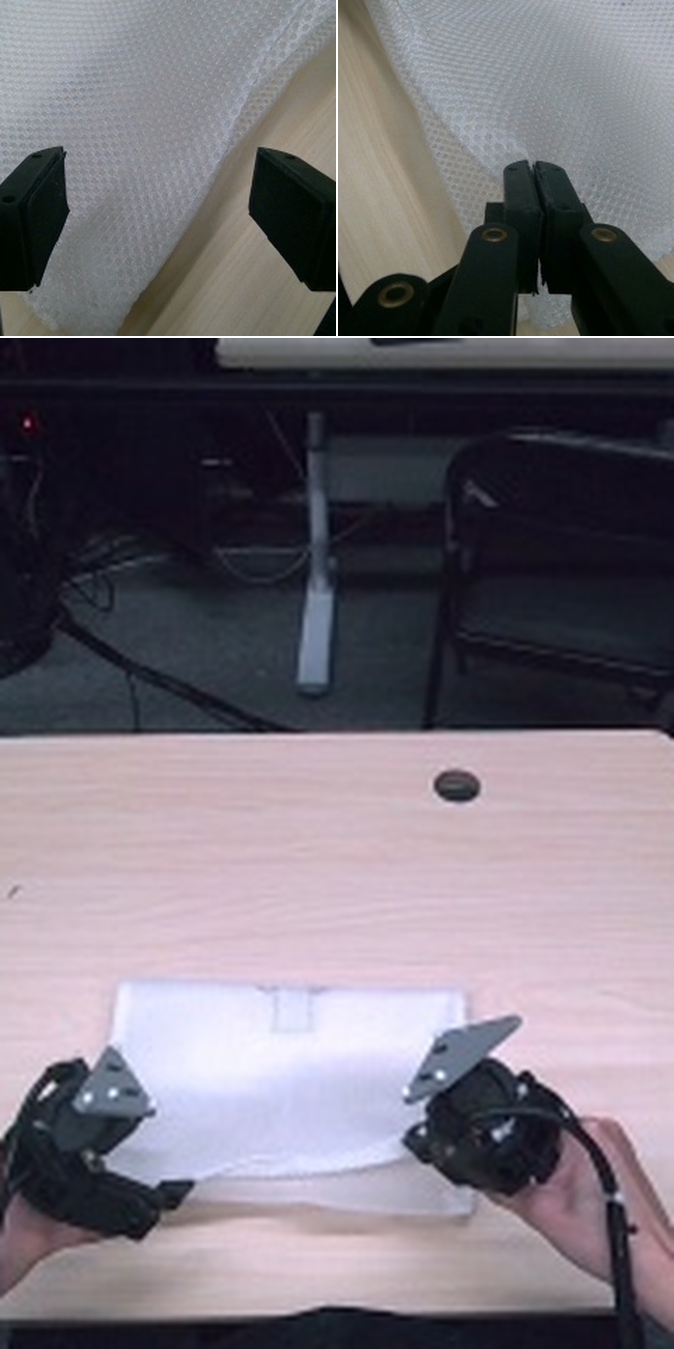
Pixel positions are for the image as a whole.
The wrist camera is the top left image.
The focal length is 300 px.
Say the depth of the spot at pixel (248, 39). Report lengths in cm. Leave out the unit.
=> 16.0
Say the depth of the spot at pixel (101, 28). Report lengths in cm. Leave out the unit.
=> 16.8
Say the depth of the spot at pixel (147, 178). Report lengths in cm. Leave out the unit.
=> 14.0
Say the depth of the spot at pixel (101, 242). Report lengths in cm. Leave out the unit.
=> 13.1
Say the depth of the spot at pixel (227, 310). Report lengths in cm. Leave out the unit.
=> 14.3
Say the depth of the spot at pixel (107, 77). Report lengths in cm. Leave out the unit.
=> 16.1
